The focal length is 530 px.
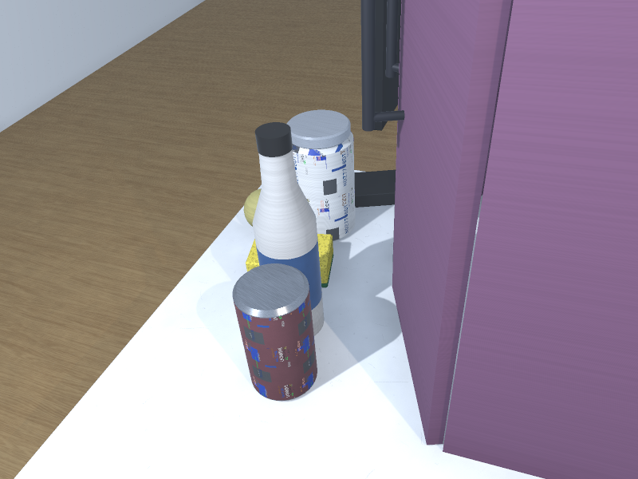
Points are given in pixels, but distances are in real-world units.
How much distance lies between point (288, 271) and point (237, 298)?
5.1cm

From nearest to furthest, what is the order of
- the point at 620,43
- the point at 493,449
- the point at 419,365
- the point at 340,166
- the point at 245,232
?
the point at 620,43 < the point at 493,449 < the point at 419,365 < the point at 340,166 < the point at 245,232

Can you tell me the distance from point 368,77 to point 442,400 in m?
0.262

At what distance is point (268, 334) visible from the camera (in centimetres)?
44.0

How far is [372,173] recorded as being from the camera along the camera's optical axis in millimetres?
775

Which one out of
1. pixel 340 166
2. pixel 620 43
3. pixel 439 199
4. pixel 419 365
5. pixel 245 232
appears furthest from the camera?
pixel 245 232

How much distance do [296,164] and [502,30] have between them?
0.396m

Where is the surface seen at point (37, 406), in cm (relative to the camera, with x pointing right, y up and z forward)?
(-77.7, -46.2, 145.7)

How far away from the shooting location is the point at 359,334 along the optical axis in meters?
0.562

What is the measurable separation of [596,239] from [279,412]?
32.3 centimetres

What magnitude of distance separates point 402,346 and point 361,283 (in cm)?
10.4

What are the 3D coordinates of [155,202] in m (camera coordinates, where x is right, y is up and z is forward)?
(-0.693, 0.157, 2.230)

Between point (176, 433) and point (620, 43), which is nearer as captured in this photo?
point (620, 43)

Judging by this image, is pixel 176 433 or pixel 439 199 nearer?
pixel 439 199

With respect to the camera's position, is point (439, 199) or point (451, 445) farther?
point (451, 445)

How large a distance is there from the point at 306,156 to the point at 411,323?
23.2 centimetres

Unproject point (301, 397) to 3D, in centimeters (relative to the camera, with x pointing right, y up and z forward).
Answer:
(-1.6, -15.1, 50.5)

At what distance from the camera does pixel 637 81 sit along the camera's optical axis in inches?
9.10

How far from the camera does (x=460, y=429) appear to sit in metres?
0.425

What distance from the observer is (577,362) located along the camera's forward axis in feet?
1.120

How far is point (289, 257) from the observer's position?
0.486m

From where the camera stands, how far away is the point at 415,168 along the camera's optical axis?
414 mm

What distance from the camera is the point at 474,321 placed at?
1.144 feet
